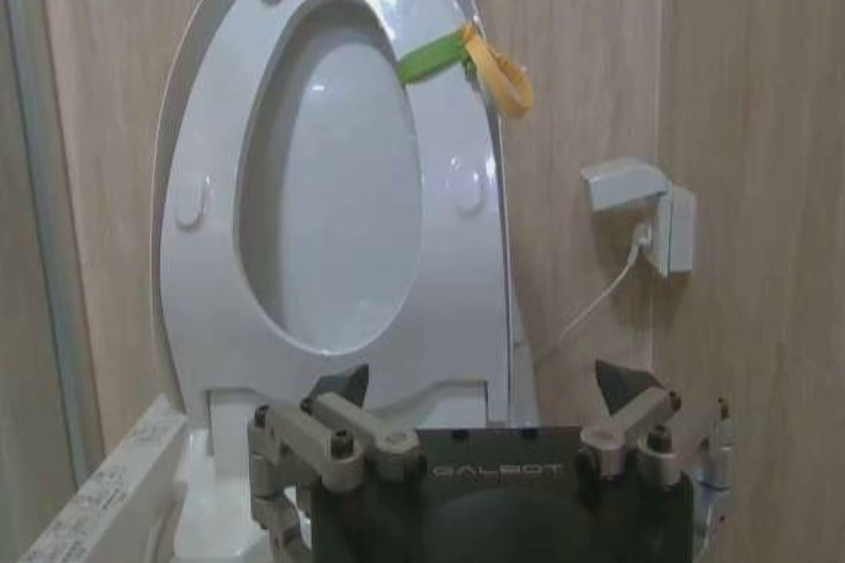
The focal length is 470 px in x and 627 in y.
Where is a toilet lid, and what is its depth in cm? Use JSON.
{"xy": [327, 232], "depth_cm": 53.7}
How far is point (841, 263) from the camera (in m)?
0.460
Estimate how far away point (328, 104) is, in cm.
54.4
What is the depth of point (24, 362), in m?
0.782
